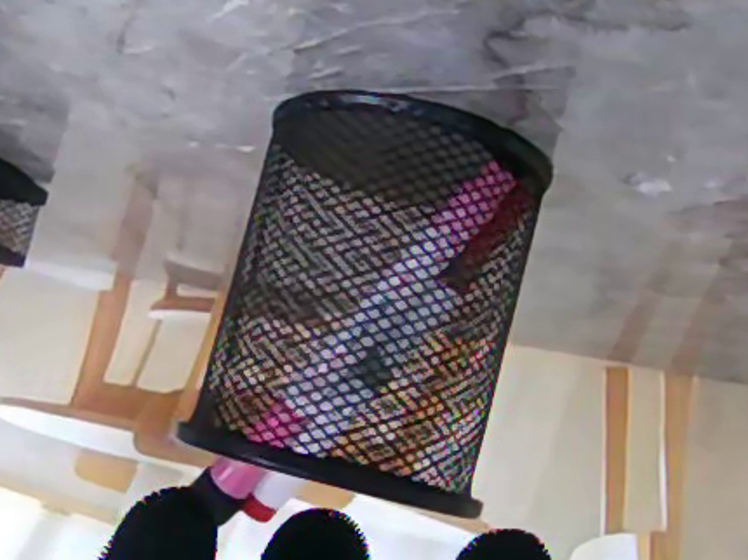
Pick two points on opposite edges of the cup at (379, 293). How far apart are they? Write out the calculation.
True span ≈ 7.8 cm
Edge pixels: (239, 258), (509, 326)
Span in the image = √((509 − 239)² + (326 − 258)²) = 278 px
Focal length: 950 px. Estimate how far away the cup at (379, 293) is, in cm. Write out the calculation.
Depth = focal length × true span ÷ span in the image = 950 × 7.8 ÷ 278 = 26.7 cm
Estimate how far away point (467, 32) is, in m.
0.197
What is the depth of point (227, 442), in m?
0.248
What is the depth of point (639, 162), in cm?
24.2
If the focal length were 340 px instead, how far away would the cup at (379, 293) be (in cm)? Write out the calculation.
Depth = focal length × true span ÷ span in the image = 340 × 7.8 ÷ 278 = 9.5 cm
